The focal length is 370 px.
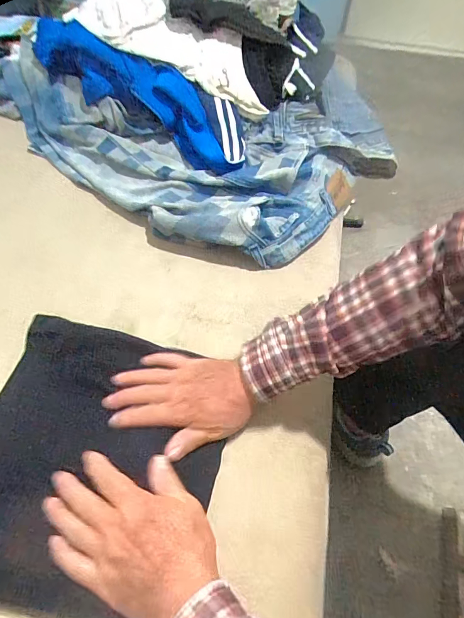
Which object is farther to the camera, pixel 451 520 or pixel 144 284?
pixel 451 520

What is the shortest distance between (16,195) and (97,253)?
0.719ft

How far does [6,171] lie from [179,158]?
0.330m

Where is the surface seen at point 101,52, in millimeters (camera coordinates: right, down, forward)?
(-237, -466, 669)

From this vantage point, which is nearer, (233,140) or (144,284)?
(144,284)

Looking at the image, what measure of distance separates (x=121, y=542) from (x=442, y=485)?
67.9 centimetres

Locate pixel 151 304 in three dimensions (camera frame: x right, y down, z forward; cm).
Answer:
(-12.1, -0.6, 55.4)

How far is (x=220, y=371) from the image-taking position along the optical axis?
0.434m

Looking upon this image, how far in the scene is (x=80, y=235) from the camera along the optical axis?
62.1 centimetres

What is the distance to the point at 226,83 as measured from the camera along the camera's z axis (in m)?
0.674

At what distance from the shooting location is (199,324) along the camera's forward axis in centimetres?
53.1

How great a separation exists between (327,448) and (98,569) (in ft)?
0.882

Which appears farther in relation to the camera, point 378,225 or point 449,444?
point 378,225

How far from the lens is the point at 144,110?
0.683m

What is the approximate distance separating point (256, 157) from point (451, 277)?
493 millimetres

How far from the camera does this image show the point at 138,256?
1.989 feet

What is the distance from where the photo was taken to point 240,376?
1.352 feet

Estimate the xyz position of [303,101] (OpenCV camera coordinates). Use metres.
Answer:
(0.138, -0.398, 0.706)

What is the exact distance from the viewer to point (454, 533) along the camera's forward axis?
2.223ft

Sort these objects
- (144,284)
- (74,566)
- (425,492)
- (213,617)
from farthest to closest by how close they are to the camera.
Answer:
(425,492)
(144,284)
(74,566)
(213,617)

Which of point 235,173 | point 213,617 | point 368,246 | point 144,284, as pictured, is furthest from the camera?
point 368,246

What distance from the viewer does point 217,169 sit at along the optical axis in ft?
2.217

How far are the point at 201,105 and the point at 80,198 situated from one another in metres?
0.281
